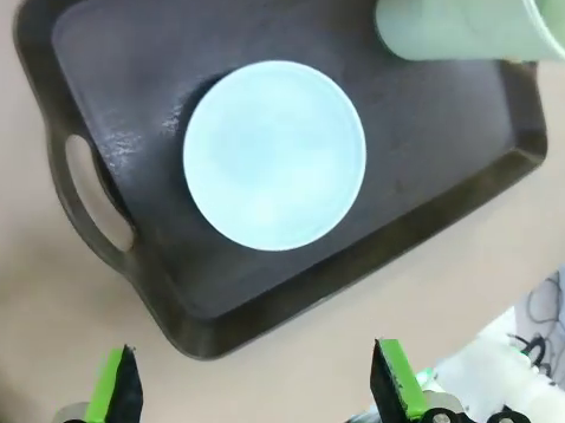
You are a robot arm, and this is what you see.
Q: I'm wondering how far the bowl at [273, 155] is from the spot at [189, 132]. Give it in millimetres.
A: 51 mm
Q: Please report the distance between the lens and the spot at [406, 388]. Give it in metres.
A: 0.110 m
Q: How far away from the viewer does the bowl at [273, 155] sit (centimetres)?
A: 25.2 cm
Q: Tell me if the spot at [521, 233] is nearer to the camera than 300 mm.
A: no
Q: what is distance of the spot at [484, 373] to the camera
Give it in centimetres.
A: 53.6 cm
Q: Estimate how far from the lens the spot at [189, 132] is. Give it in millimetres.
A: 232 mm
